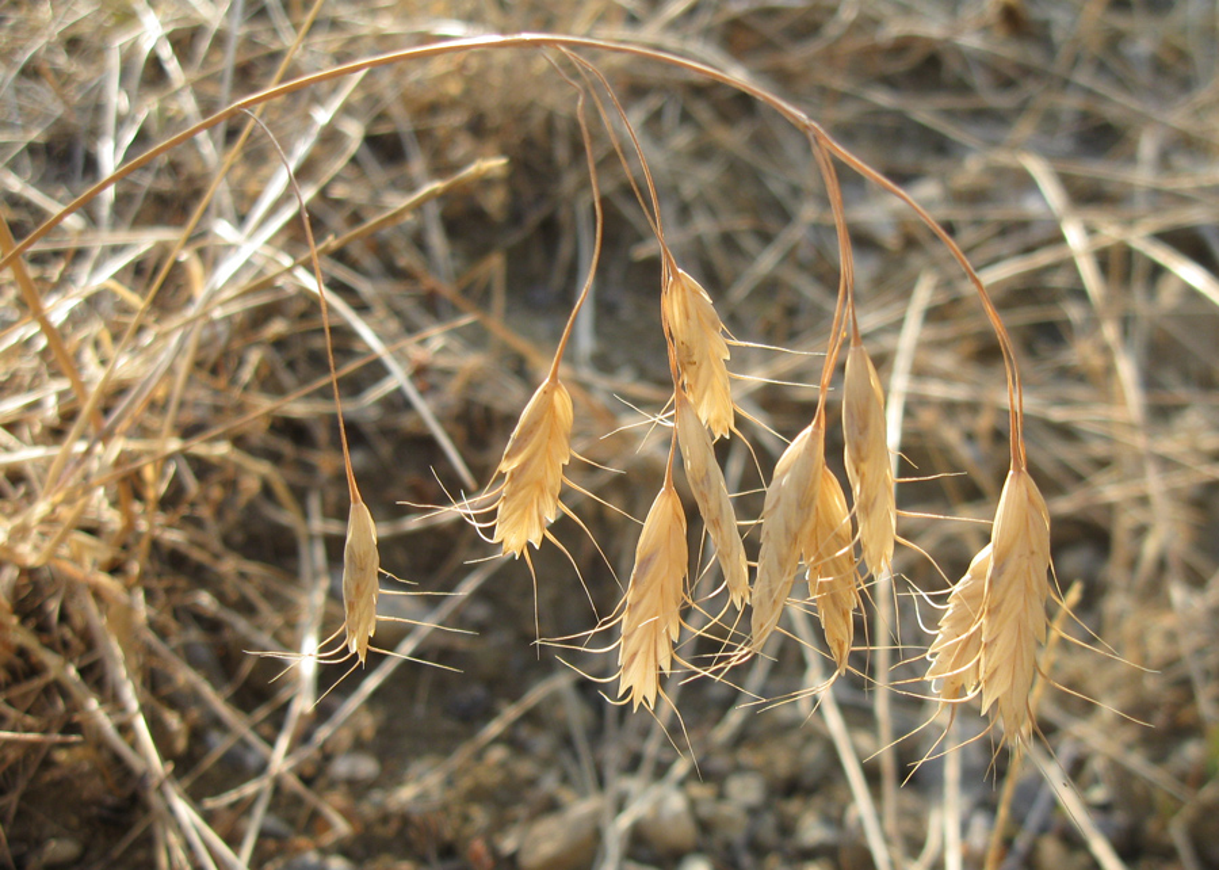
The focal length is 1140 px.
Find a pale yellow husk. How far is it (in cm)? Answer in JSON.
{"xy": [1016, 603], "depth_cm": 10.5}
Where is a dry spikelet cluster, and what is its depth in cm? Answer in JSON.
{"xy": [867, 460], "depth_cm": 10.1}
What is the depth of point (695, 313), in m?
0.108
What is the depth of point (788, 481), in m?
0.103
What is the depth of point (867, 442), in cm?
10.2
